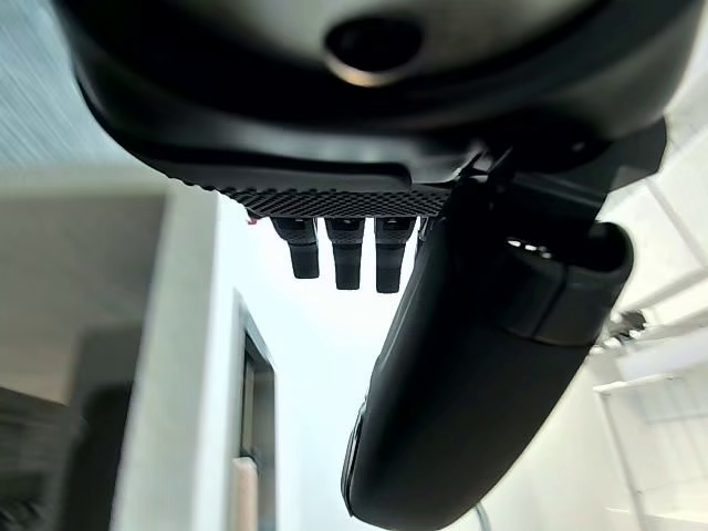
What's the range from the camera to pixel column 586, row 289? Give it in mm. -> Around 53 millimeters
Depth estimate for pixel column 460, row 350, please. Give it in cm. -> Around 6.1 centimeters
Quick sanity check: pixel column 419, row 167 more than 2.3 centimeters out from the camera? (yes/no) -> Yes
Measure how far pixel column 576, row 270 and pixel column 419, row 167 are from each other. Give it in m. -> Around 0.030 meters
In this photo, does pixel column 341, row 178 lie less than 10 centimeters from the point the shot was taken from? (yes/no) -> Yes
